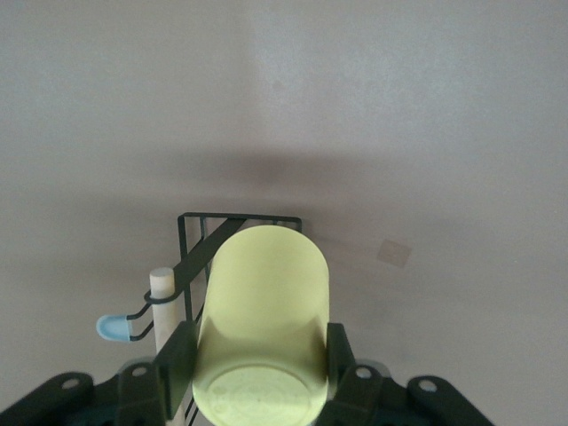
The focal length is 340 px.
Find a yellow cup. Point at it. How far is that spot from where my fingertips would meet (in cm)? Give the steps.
Where the fingertips would meet: at (263, 339), depth ≈ 16.4 cm
Yellow cup: at (261, 370), depth ≈ 12.5 cm
Forward = object depth - fingertip depth = 12.5 - 16.4 = -3.9 cm
Right of the fingertips ≈ 0.2 cm
Down from the fingertips ≈ -0.3 cm
Straight-line distance = sqrt(forward^2 + right^2 + down^2) = sqrt((-3.9)^2 + 0.2^2 + (-0.3)^2) = 3.9 cm
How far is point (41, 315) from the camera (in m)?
0.437
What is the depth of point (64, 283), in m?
0.418
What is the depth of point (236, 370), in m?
0.126
